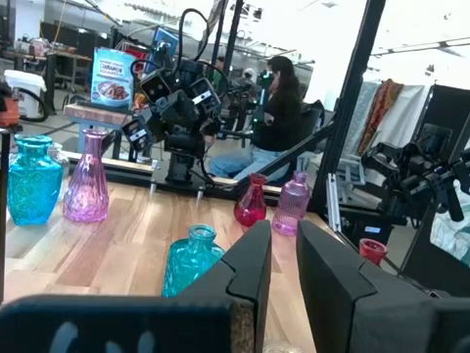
Compute the distance between the fingertips and the blue vase at 194,255.
[A] 0.24 m
[B] 0.48 m
[A]
